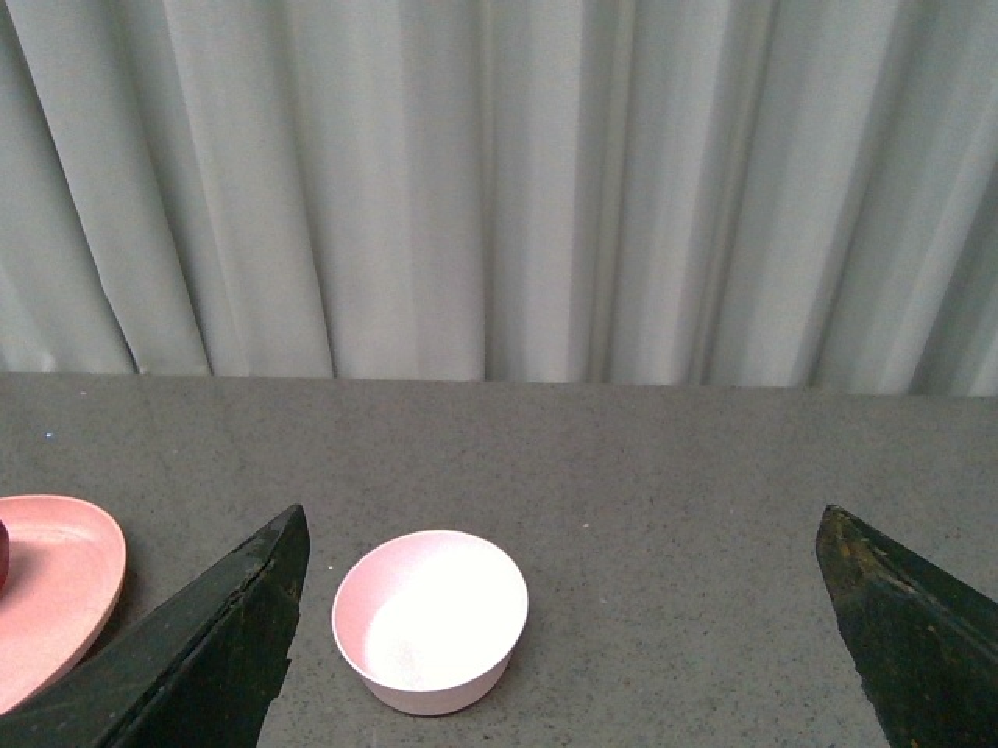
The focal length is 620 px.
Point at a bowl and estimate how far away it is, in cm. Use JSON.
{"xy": [431, 606], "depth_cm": 42.3}
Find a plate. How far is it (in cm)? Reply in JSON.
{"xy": [60, 591], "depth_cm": 44.1}
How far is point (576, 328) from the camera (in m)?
0.684
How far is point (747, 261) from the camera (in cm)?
67.6
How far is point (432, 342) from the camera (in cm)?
68.4
